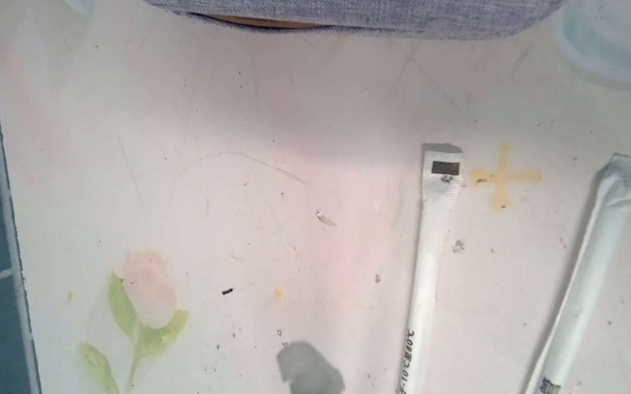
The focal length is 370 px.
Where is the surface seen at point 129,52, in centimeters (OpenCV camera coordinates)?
(-9.4, -6.8, 18.6)

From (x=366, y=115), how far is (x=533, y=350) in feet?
0.36

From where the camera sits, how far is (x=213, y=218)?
0.19 meters

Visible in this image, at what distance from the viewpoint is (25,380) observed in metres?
0.33

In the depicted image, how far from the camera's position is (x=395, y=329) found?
167mm

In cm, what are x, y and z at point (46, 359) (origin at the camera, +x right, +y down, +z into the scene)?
(-19.1, 10.8, 26.1)

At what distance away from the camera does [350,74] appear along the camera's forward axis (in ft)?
0.49

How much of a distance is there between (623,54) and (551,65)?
0.02 meters

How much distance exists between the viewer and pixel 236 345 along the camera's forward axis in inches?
7.85

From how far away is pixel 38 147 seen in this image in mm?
221

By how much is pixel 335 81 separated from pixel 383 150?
0.111 ft

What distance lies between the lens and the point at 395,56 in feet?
0.47

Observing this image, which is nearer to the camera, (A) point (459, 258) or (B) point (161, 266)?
(A) point (459, 258)

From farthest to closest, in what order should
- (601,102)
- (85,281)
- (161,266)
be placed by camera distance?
1. (85,281)
2. (161,266)
3. (601,102)

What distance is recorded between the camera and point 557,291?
0.464ft

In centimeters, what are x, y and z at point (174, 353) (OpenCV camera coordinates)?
(-8.3, 8.6, 21.6)

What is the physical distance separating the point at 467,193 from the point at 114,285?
20.2cm

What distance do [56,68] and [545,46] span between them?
0.774ft

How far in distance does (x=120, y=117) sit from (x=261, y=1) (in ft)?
0.37

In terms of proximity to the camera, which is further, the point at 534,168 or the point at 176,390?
the point at 176,390

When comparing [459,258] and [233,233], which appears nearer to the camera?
[459,258]

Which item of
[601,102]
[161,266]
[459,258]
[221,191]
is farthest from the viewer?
[161,266]

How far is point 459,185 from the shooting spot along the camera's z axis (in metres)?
0.14
